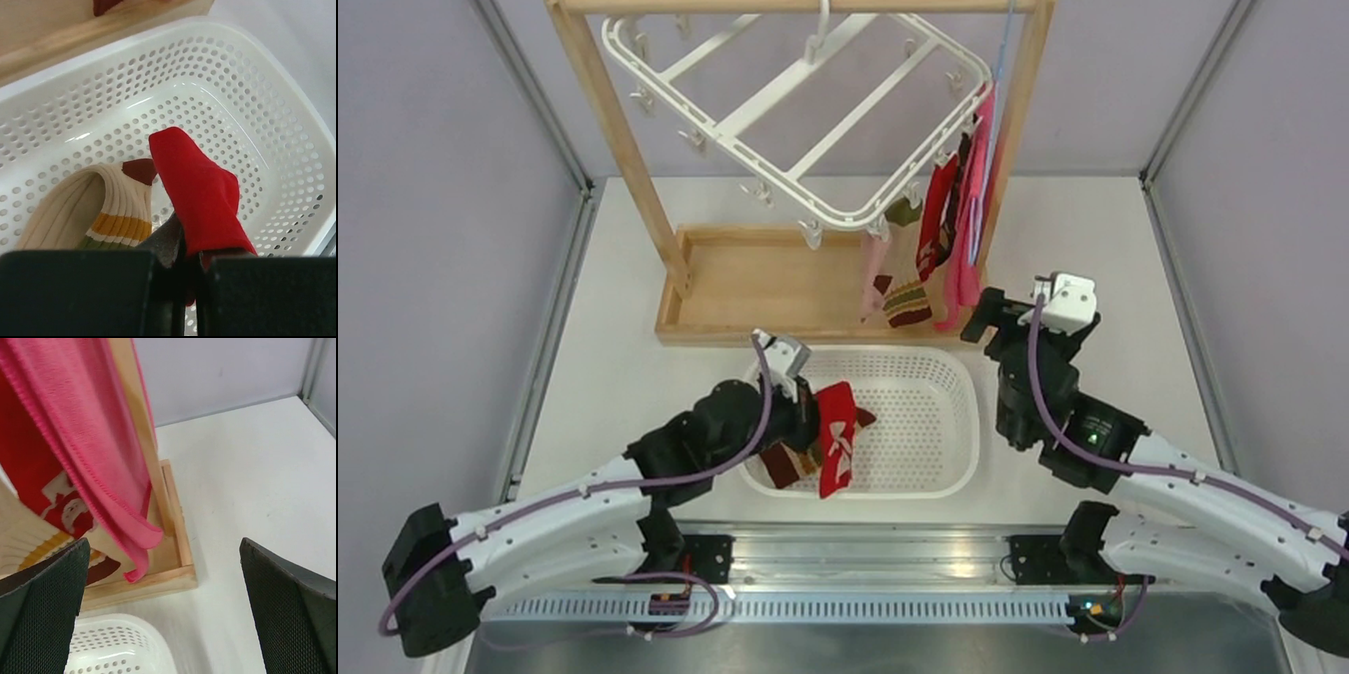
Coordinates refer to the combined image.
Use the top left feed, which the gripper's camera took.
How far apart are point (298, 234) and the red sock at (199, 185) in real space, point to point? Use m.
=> approx. 0.199 m
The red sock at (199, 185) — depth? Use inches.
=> approx. 4.0 in
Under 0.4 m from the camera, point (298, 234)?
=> yes
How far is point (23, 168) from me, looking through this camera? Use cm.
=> approx. 25.7 cm
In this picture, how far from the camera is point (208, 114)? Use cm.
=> approx. 33.4 cm
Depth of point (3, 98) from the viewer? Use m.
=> approx. 0.190 m
